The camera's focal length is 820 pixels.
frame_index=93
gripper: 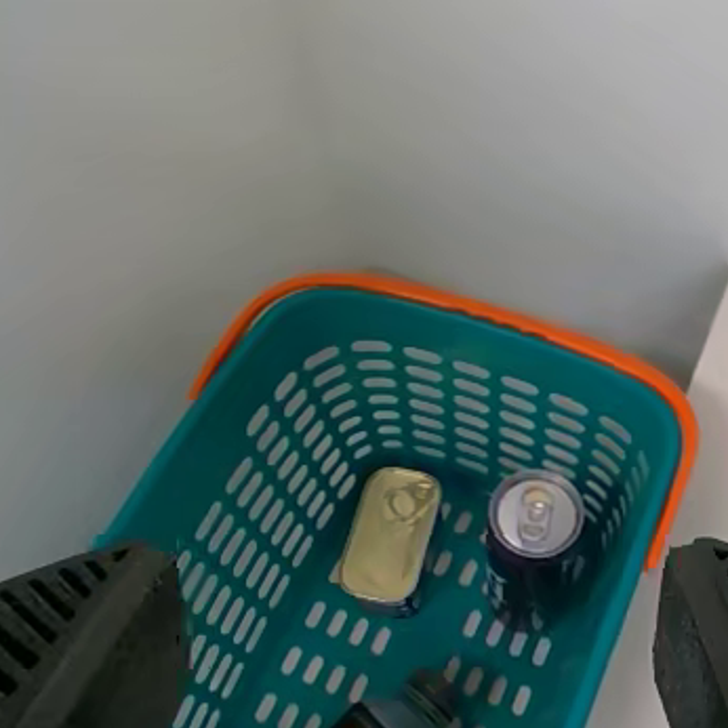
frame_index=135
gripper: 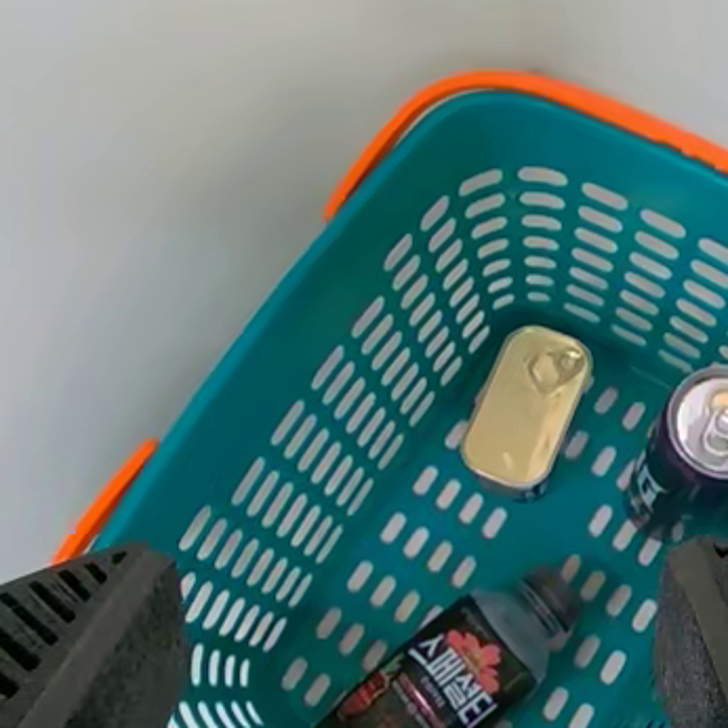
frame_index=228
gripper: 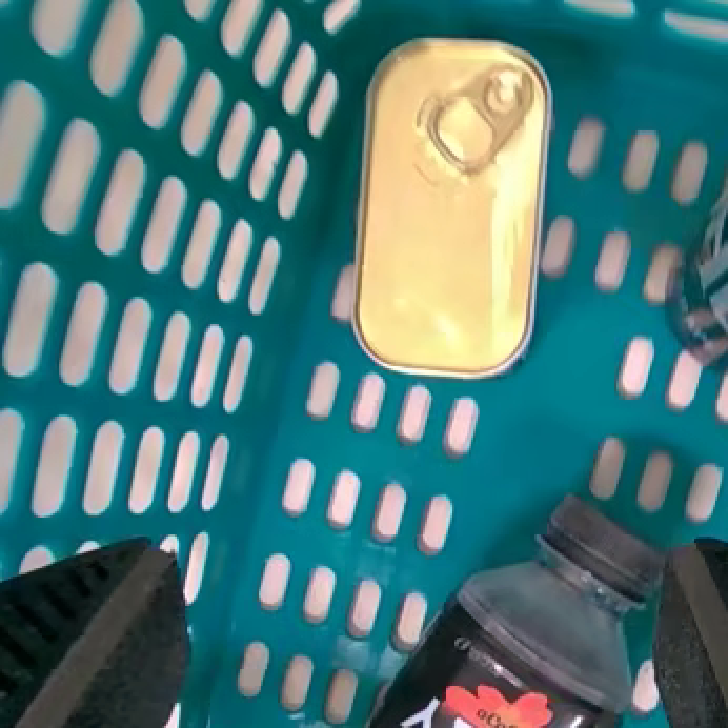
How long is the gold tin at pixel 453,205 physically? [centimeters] Around 10.1 cm.
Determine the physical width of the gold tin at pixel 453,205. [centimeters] Around 5.6 cm.
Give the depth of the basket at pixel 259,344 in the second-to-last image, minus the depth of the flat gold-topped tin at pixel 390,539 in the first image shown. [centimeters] -22.6 cm.
